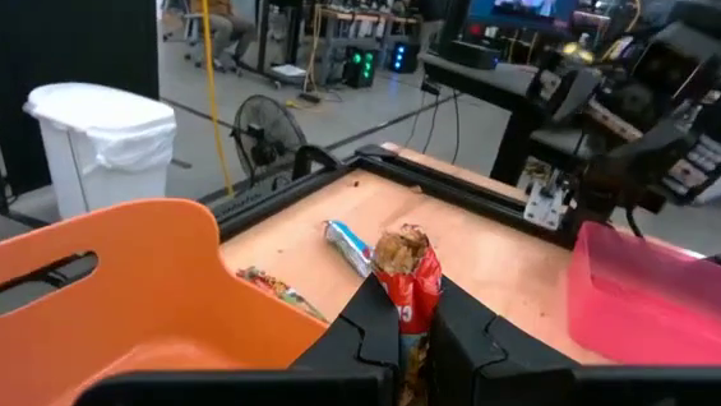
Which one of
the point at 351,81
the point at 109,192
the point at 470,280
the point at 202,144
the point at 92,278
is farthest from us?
the point at 351,81

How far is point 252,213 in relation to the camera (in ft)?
1.66

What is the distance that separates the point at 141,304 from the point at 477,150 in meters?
3.07

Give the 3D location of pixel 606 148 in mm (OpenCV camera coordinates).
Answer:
(235, -52, 392)

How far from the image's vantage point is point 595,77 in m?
0.37

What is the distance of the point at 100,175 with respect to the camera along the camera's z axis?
1.36 metres

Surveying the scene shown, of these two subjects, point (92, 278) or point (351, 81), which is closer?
point (92, 278)

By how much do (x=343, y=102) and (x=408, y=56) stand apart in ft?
5.61

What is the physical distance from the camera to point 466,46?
3.638 ft

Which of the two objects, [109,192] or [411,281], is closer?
[411,281]

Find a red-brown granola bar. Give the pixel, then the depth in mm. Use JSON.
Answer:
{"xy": [407, 271], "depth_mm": 86}

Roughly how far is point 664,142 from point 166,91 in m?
3.93

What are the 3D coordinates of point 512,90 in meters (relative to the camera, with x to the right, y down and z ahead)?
(0.366, -0.272, 0.994)

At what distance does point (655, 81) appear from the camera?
0.36 m

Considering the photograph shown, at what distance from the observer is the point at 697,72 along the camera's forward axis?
1.093 ft

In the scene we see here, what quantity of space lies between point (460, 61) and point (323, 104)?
2.99 meters

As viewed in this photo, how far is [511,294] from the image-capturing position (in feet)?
1.60

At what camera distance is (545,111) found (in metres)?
0.41
